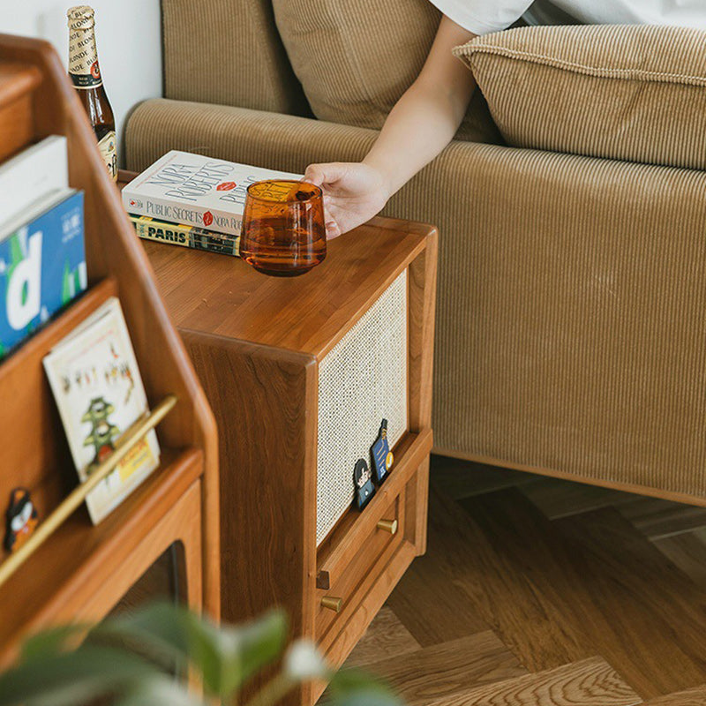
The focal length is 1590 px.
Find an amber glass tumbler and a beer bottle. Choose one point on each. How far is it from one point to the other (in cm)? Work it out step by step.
Amber glass tumbler: pixel (283, 228), depth ≈ 155.1 cm
Beer bottle: pixel (91, 81), depth ≈ 165.4 cm
Offset across the image ≈ 26.0 cm
Depth offset = 165.4 − 155.1 = 10.3 cm
Straight-line distance = √(offset across the image² + depth offset²) = √(26.0² + 10.3²) = 28.0 cm
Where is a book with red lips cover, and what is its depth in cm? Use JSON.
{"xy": [195, 191], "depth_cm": 169.4}
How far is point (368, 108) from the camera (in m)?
1.91
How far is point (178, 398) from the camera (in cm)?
124.1
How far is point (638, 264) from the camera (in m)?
1.77
